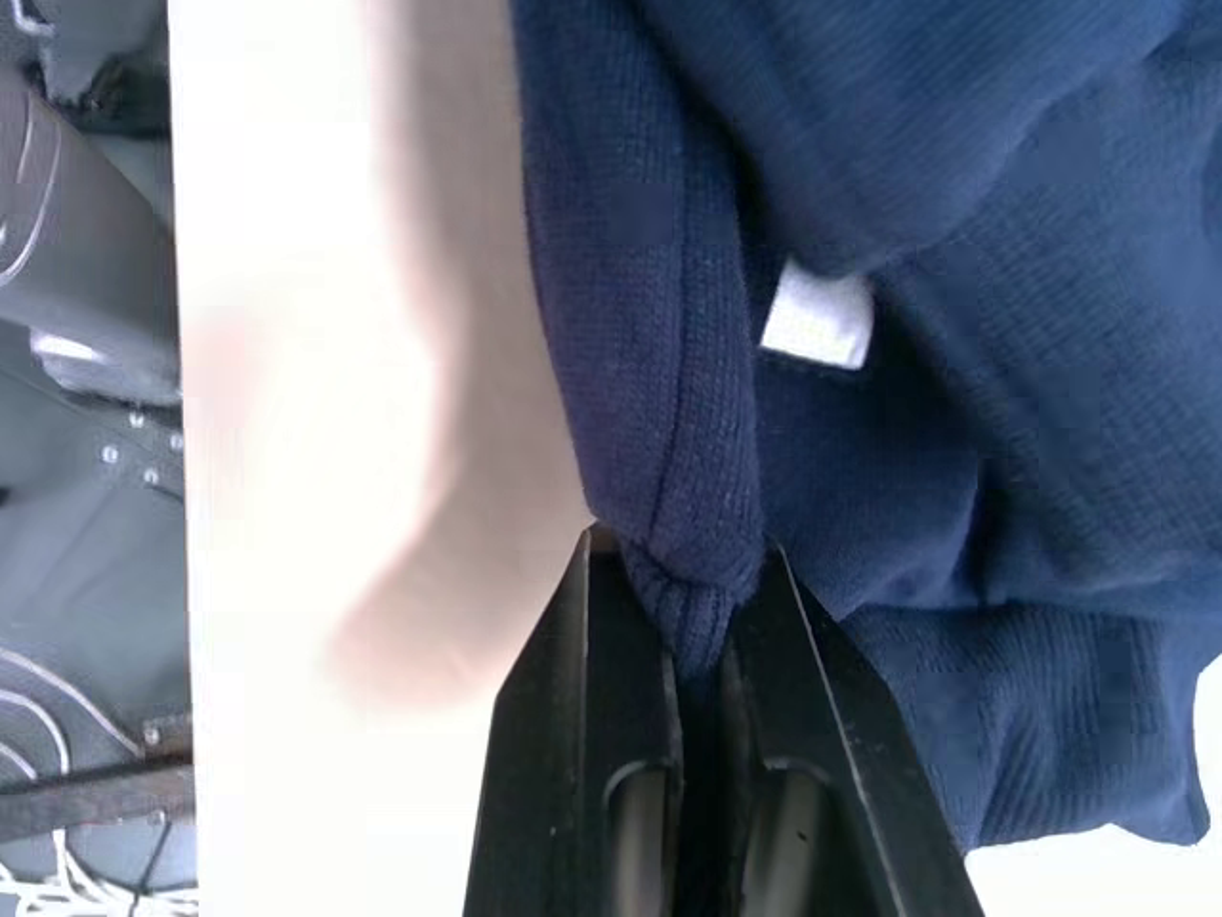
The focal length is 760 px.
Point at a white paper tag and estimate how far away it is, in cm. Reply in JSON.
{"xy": [821, 319], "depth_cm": 8.1}
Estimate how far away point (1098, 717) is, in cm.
10.2
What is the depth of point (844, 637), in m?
0.070
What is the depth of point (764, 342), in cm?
8.4
